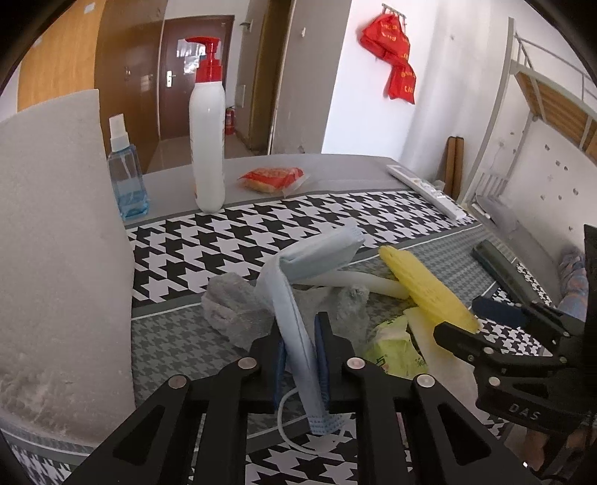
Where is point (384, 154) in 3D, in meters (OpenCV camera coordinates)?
(0.605, -0.760, 1.459)

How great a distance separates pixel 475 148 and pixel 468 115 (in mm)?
356

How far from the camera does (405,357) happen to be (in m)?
0.119

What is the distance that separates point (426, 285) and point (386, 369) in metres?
0.090

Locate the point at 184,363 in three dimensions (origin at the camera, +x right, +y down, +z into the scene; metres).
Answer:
(-0.077, 0.069, 0.128)

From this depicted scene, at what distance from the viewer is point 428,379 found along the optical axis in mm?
63

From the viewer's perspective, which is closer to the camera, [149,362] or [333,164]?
[149,362]

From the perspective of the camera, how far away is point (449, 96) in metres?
1.242

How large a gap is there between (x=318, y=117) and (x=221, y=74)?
125.0 centimetres

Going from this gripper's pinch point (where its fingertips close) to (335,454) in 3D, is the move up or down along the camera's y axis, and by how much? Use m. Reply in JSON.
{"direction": "down", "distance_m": 0.082}

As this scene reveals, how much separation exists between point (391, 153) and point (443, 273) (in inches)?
61.70

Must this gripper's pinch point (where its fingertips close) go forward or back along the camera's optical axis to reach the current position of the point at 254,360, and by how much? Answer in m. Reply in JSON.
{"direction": "back", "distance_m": 0.055}

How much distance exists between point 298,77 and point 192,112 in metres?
1.574

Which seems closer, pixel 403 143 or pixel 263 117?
pixel 403 143

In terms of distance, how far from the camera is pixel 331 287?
0.179m

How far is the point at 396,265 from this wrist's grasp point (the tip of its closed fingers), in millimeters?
96

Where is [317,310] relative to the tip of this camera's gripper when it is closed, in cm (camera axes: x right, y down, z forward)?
(1.2, 0.2, 2.9)

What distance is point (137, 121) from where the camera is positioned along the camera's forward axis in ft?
4.617

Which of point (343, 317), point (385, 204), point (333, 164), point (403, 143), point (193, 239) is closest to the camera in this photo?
point (343, 317)

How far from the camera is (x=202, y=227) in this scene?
0.229 meters

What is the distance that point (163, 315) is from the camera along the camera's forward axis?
0.150 meters

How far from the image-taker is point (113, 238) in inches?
5.05

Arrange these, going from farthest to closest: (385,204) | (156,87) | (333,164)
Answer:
(156,87) → (333,164) → (385,204)

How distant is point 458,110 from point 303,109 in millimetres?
1462

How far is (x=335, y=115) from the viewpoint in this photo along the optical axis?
1.114m

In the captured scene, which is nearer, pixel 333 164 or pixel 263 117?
pixel 333 164

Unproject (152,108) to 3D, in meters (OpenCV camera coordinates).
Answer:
(-1.905, -1.947, 2.023)
